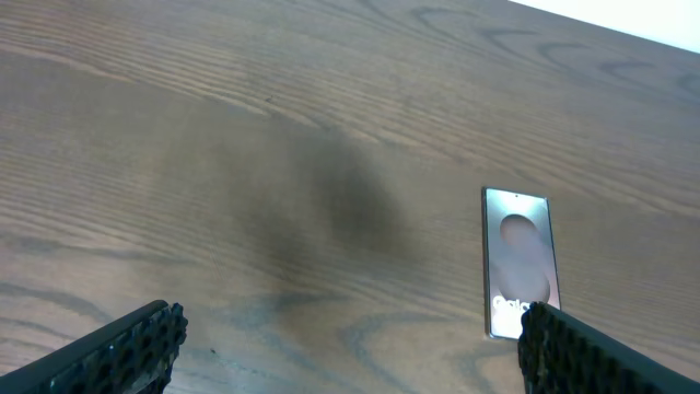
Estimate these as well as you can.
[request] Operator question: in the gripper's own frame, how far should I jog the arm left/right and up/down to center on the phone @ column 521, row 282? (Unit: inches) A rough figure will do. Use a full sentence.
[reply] The alignment correction needed for the phone @ column 521, row 282 in the gripper's frame is 7 in to the right and 7 in down.
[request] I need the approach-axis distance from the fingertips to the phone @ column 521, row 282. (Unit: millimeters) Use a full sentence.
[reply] The approach depth from the fingertips to the phone @ column 521, row 282 is about 221 mm.
